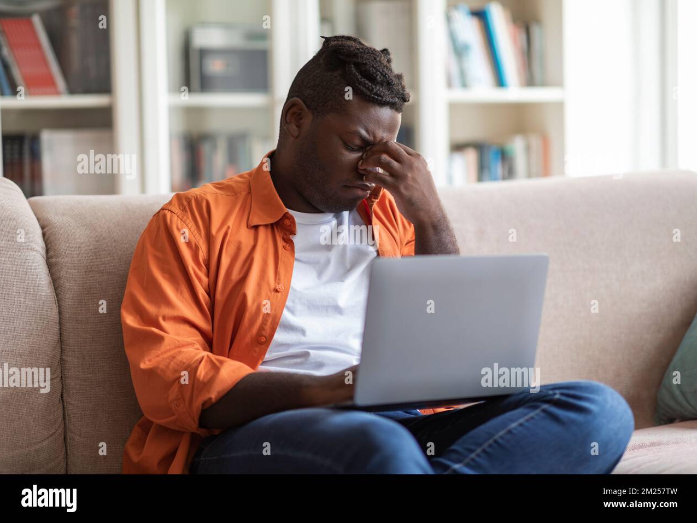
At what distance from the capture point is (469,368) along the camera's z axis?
1055 mm

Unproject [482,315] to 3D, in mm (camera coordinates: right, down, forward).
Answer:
(180, 73, 1040)

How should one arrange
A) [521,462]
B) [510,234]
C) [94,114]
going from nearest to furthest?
[521,462]
[510,234]
[94,114]

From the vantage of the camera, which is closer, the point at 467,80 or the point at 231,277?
the point at 231,277

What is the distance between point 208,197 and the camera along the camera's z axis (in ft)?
4.33

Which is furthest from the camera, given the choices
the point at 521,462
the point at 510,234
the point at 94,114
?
the point at 94,114

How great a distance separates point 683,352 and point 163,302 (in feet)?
3.39

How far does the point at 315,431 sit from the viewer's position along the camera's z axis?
3.24 ft

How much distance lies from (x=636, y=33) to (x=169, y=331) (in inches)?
91.6

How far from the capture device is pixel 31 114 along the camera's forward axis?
2.48m

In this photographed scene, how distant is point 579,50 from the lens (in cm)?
271

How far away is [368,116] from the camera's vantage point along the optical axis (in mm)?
1316

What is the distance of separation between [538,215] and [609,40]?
141cm

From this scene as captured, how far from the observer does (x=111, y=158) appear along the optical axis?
2.54m

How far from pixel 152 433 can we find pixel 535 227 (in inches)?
35.3

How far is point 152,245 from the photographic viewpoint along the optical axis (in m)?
1.24

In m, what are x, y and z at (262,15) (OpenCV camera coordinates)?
(-0.28, -0.80, 2.53)

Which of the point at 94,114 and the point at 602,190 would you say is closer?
the point at 602,190

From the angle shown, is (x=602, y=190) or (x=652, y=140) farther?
(x=652, y=140)

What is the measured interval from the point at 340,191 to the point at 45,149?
1.49m

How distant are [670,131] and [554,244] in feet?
4.55

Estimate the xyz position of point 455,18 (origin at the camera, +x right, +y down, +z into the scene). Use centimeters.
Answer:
(36, -82, 263)

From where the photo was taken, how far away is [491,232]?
1636 mm
